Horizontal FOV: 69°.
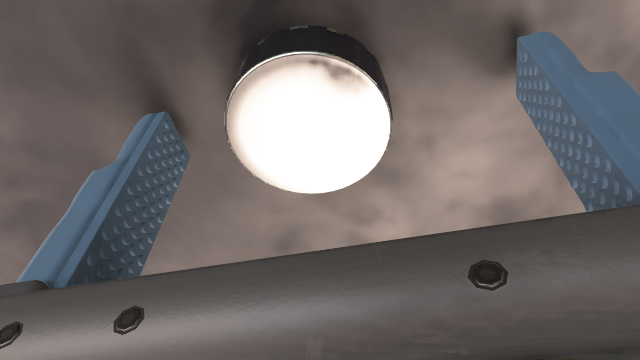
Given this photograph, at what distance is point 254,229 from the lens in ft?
0.652

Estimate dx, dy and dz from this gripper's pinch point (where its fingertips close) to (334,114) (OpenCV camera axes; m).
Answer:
(-0.001, 0.005, -0.011)

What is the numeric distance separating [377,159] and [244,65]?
0.166ft

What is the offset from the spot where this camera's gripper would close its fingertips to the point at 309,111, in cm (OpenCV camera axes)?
(-0.9, 0.4, -1.2)

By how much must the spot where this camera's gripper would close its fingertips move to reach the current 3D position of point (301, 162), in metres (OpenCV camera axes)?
(-0.012, 0.019, 0.000)

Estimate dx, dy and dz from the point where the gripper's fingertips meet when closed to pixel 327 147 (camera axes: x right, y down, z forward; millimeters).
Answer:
(-3, 15, -4)

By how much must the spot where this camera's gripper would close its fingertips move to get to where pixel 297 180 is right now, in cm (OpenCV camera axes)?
(-1.3, 2.5, 0.5)

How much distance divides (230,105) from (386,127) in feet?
0.156

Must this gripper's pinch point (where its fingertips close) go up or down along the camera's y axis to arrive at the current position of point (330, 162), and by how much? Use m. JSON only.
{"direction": "down", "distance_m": 0.019}

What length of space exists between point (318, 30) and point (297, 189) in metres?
0.052

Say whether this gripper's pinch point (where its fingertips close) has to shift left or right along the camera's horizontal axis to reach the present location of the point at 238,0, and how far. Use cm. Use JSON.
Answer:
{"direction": "left", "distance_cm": 3.0}

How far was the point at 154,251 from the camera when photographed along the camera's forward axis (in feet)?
0.687

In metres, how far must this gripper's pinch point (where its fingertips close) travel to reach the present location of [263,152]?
0.029

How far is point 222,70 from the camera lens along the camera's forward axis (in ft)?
0.502

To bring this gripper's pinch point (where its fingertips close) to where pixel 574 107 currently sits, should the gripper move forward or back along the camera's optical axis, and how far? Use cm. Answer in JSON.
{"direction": "back", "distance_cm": 4.8}

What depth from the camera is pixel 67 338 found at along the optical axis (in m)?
0.067

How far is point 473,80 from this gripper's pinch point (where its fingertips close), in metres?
0.046

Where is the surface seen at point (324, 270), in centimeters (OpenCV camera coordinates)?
(0.1, 1.3, 6.6)

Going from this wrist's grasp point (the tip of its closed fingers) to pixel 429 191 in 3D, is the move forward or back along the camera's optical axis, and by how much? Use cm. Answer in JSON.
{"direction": "forward", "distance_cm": 3.2}

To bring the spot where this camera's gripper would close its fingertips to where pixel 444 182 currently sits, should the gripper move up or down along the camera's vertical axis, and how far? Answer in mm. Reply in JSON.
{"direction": "down", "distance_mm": 26}
